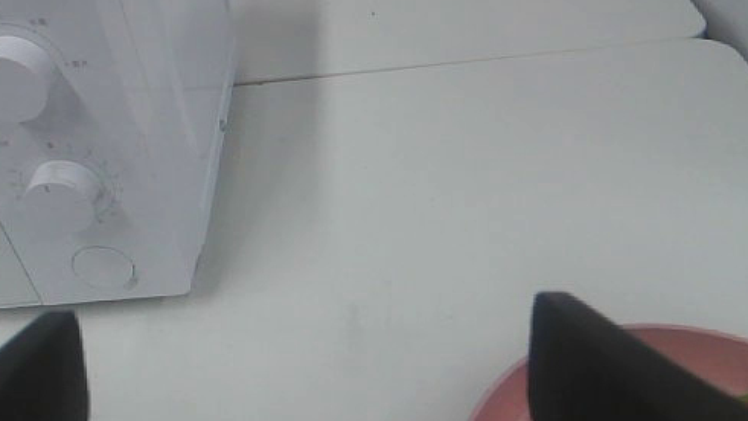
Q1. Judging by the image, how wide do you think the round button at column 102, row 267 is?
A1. 4 centimetres

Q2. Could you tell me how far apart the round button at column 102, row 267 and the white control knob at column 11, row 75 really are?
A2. 15 centimetres

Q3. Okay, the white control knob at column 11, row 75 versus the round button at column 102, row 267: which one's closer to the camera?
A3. The white control knob

